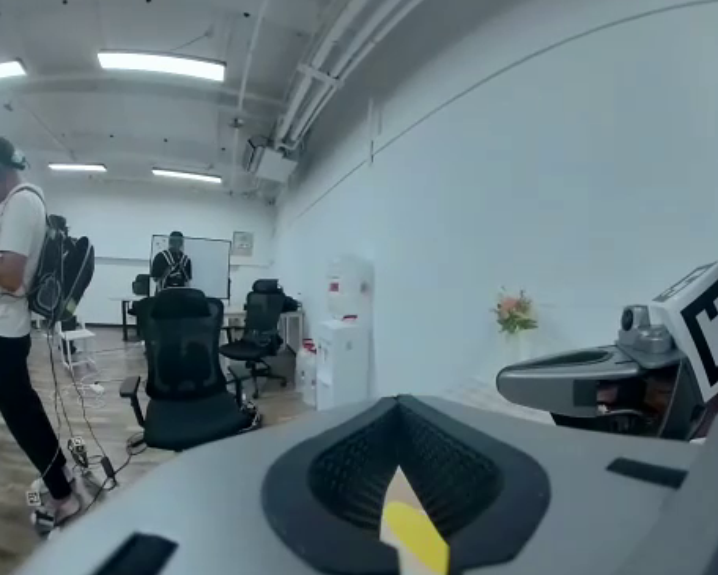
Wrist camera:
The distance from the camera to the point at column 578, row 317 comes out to 0.6 meters.
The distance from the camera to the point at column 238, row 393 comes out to 1.2 meters.
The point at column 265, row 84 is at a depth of 2.2 meters.
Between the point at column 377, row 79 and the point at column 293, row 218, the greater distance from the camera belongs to the point at column 293, row 218.
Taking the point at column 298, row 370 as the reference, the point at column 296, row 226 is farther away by 1.2 meters.
